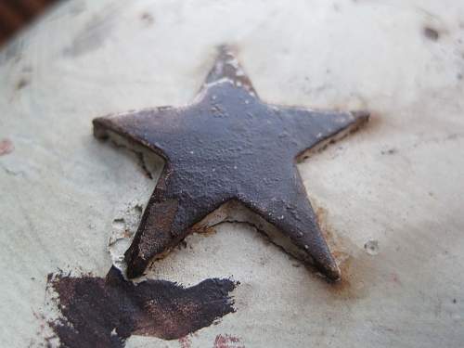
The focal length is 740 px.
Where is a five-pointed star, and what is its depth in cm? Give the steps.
Position in the image: (227, 164)
Edge pixels: (97, 136), (367, 118)
Apparent span = sqrt((367 - 97)^2 + (136 - 118)^2) = 271 px
Actual span ≈ 4.9 cm
Depth = focal length * actual span / apparent span = 740 * 4.9 / 271 = 13.4 cm
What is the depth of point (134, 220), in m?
0.14
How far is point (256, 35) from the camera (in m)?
0.16
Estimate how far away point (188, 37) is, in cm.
16.0
